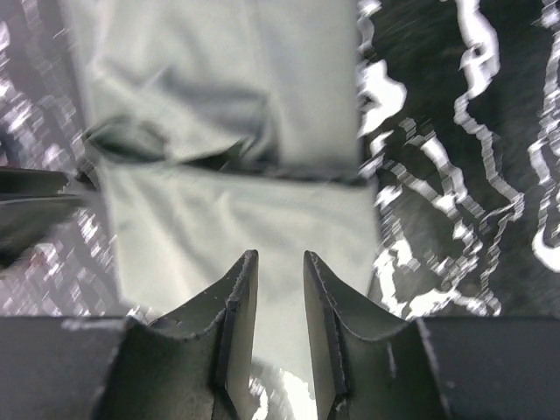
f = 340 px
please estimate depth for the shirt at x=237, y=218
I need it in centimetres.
26.5 cm
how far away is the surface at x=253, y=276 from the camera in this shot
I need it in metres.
0.123 m
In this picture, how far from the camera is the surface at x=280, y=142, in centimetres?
23.1 cm
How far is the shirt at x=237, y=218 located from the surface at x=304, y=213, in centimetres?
5.5 cm
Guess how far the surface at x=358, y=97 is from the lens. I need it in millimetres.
201 mm
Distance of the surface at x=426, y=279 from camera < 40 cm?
Yes
